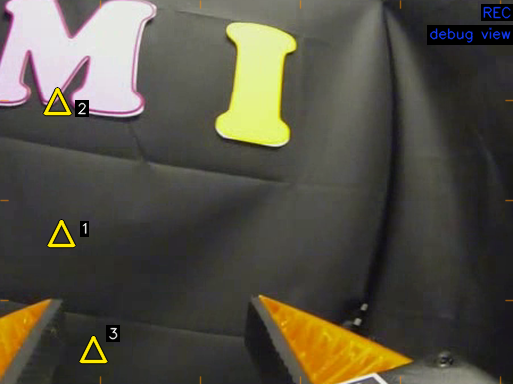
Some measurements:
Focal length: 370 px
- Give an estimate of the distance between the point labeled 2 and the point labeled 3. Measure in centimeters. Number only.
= 57.8
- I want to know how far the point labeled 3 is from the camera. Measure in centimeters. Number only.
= 61.7
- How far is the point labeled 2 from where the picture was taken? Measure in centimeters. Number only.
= 64.4
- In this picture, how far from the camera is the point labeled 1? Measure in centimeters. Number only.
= 62.3
